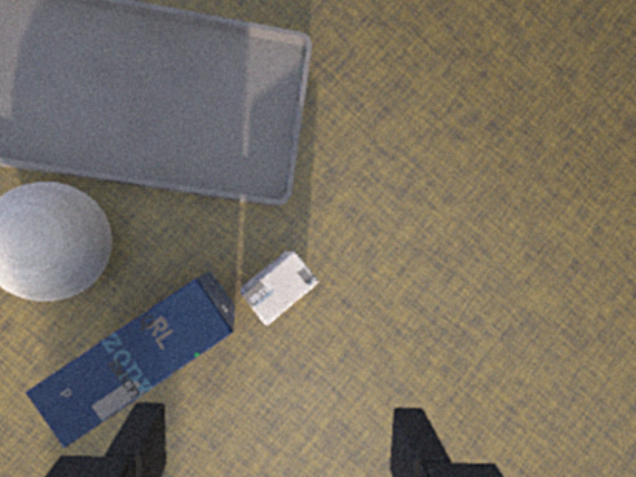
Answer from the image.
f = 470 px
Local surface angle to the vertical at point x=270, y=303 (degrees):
90
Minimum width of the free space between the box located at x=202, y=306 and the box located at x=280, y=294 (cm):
1
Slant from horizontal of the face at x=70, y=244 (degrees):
39
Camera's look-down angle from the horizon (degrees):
80
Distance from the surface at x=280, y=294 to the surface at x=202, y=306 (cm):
7
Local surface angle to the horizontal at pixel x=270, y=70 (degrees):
0
